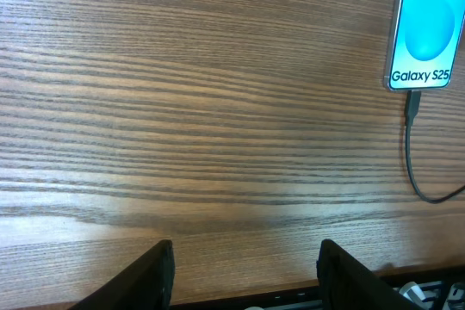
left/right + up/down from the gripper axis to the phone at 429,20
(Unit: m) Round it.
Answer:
right by 0.16; up by 0.07
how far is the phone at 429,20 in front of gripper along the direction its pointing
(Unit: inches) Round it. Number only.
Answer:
8
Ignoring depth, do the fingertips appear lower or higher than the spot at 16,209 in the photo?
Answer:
lower
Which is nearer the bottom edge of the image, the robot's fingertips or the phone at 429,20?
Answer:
the robot's fingertips
